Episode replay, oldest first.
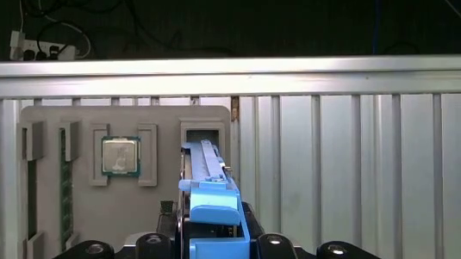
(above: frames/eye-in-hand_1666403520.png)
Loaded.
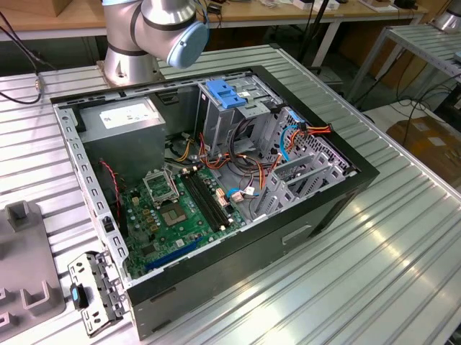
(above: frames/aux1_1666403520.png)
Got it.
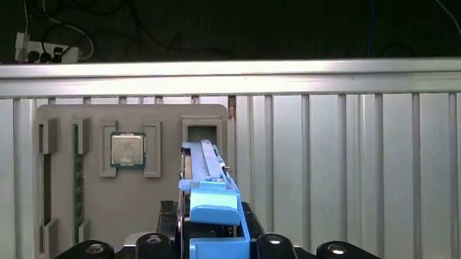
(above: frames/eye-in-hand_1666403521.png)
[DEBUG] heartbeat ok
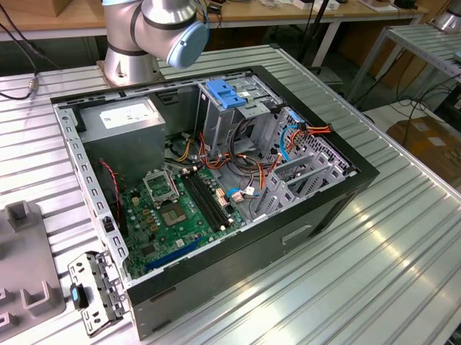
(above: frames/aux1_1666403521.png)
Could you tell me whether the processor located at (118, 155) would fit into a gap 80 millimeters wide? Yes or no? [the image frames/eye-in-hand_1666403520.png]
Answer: Yes
